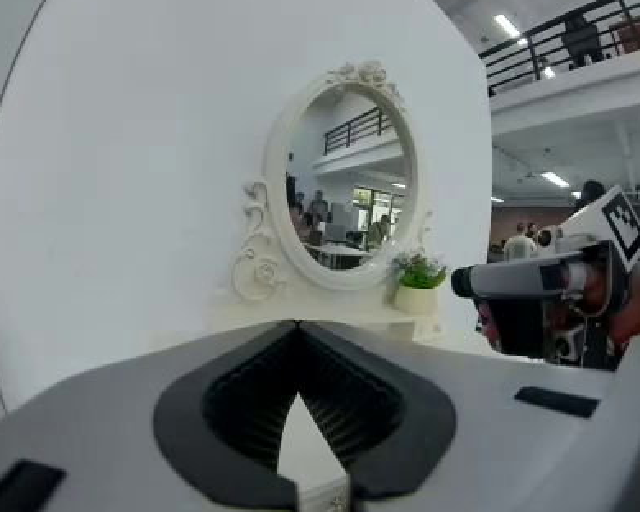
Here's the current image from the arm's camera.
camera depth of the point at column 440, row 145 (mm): 857
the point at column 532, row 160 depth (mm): 3443
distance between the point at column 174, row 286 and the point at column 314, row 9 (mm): 942
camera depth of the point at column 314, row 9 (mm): 548
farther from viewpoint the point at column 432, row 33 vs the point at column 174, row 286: point at column 432, row 33
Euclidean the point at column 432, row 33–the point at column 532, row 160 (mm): 4278
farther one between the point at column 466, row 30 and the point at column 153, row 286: point at column 466, row 30
